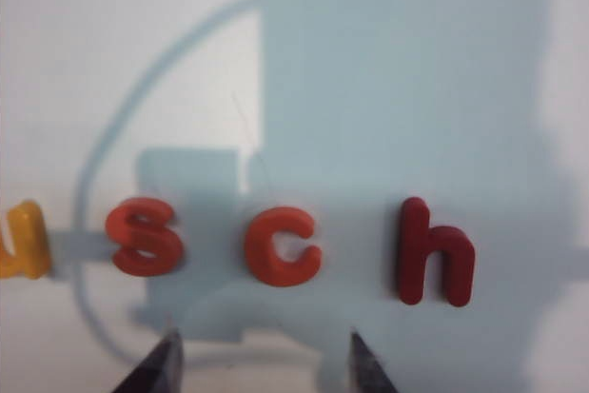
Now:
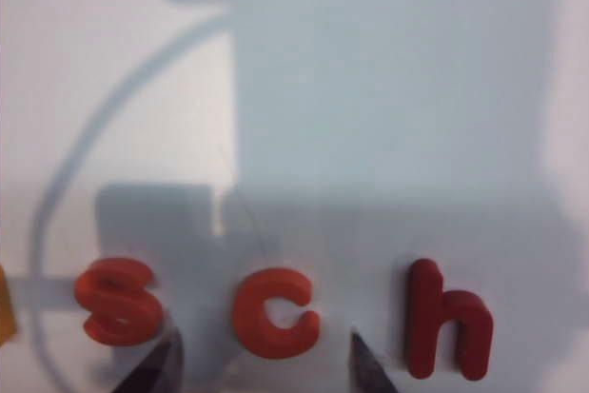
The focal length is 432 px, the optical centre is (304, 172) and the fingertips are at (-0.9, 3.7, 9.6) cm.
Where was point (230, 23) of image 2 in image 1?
[256, 3]
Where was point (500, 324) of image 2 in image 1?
[482, 255]
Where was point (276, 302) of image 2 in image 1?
[283, 235]
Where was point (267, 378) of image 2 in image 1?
[275, 306]
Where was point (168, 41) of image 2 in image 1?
[201, 17]
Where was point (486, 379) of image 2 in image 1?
[471, 306]
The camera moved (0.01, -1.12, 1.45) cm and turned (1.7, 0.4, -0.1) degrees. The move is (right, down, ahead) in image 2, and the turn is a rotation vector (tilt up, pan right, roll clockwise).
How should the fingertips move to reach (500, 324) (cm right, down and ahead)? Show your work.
Match in image 1: (482, 255)
Lens distortion: small
Corrected for the turn = (482, 255) rotated by (-1.7, -0.4, 0.1) degrees = (479, 268)
Shift in y = 268 − 324 = -56 px
Pixels from centre = 268 − 172 = 96 px
Depth = (focal length × move down − pixels from centre × move ahead) / shift = (432 × (-1.12) − 96 × 1.45) / (-56) = (-483.84 − 139.2) / (-56) = -623.04 / (-56) = 11.1 cm
Right of the camera = (x − centre x) × depth / focal length = (500 − 304) × 11.1 / 432 = 5.0 cm
Down from the camera = (y − centre y) × depth / focal length = (324 − 172) × 11.1 / 432 = 3.9 cm
From the fingertips = (right, down, depth) − fingertips = (5.0, 3.9, 11.1) − (-0.9, 3.7, 9.6) = (5.9, 0.2, 1.5) cm
Between the fingers? no
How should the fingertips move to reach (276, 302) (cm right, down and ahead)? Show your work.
Match in image 1: (283, 235)
Lens distortion: small
Corrected for the turn = (283, 235) rotated by (-1.7, -0.4, 0.1) degrees = (280, 248)
Shift in y = 248 − 302 = -54 px
Pixels from centre = 248 − 172 = 76 px
Depth = (focal length × move down − pixels from centre × move ahead) / shift = (432 × (-1.12) − 76 × 1.45) / (-54) = (-483.84 − 110.2) / (-54) = -594.04 / (-54) = 11.0 cm
Right of the camera = (x − centre x) × depth / focal length = (276 − 304) × 11.0 / 432 = -0.7 cm
Down from the camera = (y − centre y) × depth / focal length = (302 − 172) × 11.0 / 432 = 3.3 cm
From the fingertips = (right, down, depth) − fingertips = (-0.7, 3.3, 11.0) − (-0.9, 3.7, 9.6) = (0.2, -0.4, 1.4) cm
Between the fingers? maybe
